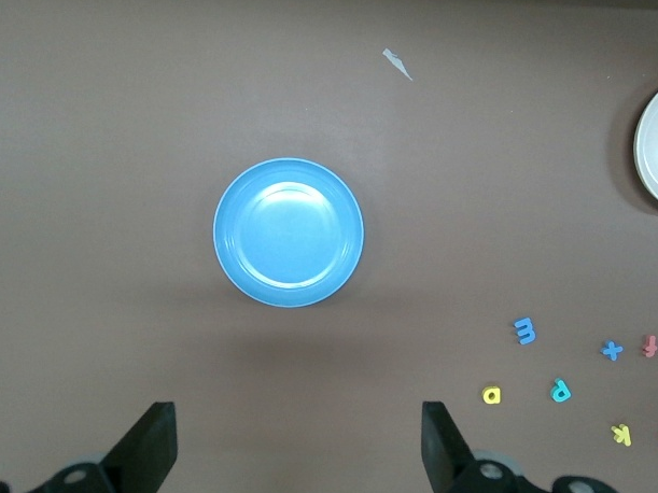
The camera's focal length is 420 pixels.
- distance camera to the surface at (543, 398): 61.8 centimetres.
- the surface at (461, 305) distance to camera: 59.6 centimetres.
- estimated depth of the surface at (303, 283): 57.1 centimetres.
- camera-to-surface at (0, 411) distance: 57.5 centimetres.
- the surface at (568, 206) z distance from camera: 59.0 centimetres.
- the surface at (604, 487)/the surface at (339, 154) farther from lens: The surface at (339, 154).
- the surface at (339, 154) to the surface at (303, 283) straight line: 18.2 centimetres.
